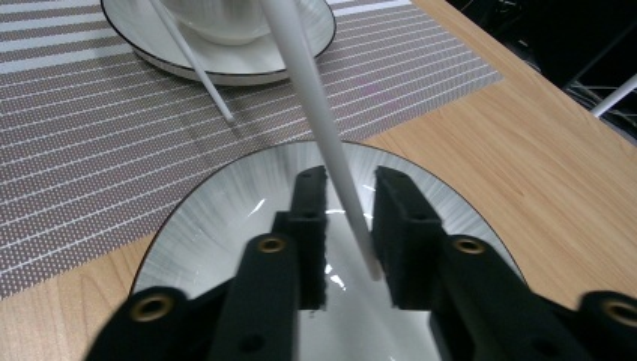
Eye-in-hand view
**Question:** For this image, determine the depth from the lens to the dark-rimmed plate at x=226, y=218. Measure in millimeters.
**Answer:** 162 millimeters.

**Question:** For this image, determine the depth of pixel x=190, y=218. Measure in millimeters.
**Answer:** 147 millimeters.

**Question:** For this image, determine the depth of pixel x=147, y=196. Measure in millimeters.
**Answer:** 187 millimeters.

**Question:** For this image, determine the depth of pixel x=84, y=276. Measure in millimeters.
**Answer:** 157 millimeters.

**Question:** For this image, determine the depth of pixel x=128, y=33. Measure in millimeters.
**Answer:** 226 millimeters.

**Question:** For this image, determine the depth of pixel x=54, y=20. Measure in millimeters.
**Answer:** 251 millimeters.

